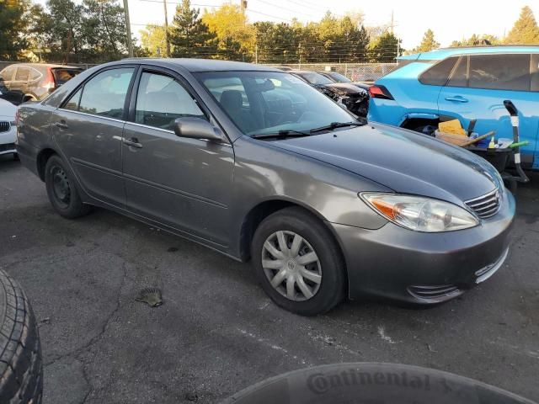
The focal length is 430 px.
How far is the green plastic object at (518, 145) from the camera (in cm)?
491.8
